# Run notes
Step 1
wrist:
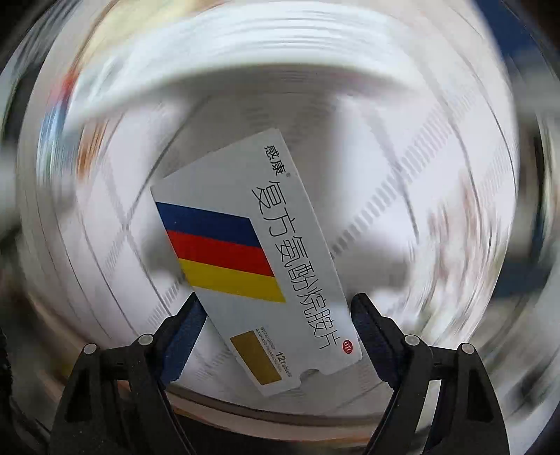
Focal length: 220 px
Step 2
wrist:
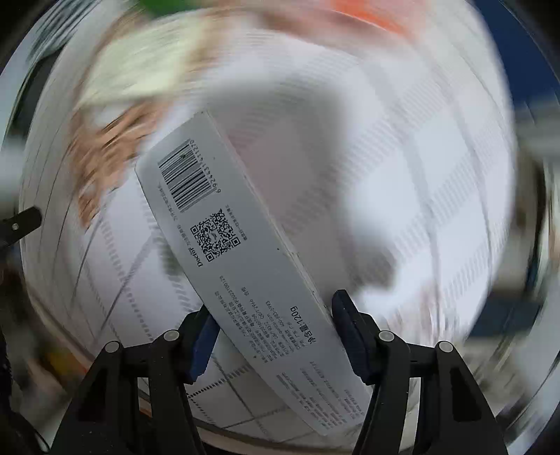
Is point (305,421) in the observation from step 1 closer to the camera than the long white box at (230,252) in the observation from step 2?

no

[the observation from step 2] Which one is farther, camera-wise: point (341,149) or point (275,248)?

point (341,149)

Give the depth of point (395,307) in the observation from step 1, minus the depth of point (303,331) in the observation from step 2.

2.2 cm

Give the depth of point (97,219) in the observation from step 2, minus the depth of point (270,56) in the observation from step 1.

4.2 cm

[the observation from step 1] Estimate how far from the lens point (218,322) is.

10.2 cm

